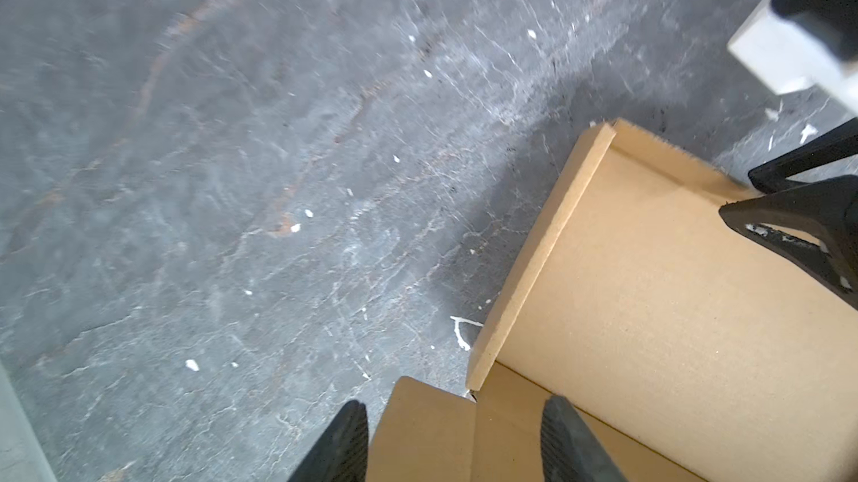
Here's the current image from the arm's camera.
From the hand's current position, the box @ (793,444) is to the right.
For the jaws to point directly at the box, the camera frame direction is down.
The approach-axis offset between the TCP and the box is 3.9 in.
